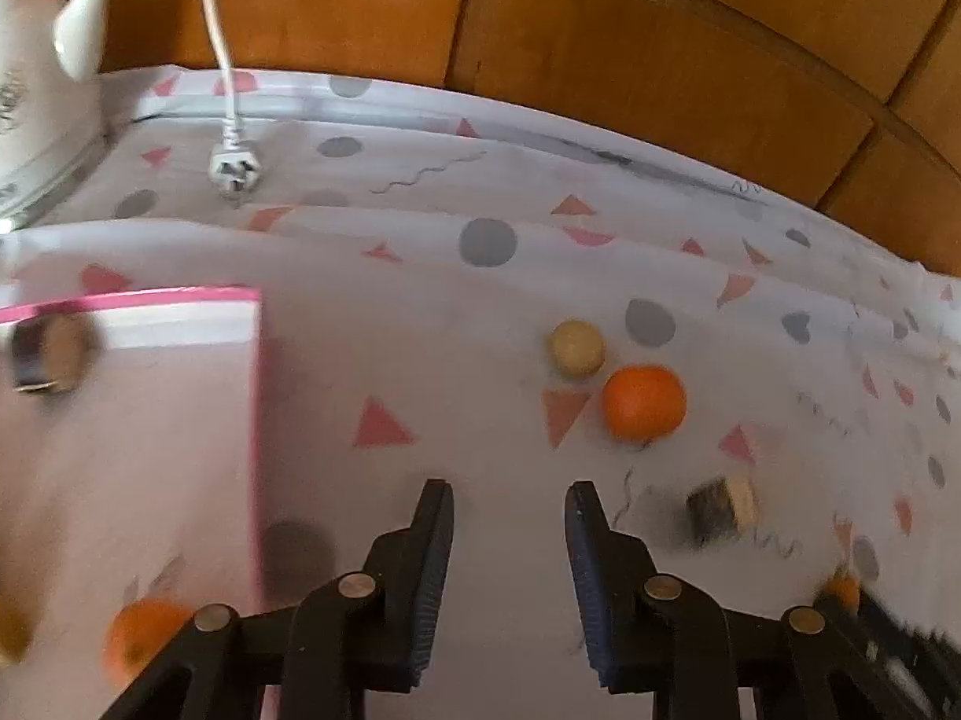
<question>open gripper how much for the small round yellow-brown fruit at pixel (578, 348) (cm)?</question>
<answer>2.6</answer>
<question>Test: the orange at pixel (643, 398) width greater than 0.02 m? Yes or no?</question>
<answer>Yes.</answer>
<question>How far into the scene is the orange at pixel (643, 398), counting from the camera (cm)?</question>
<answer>20.1</answer>
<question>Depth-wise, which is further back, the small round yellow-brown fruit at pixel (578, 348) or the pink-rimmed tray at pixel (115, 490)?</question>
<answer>small round yellow-brown fruit</answer>
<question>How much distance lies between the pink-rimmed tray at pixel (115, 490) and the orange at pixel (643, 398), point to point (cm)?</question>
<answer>22.3</answer>
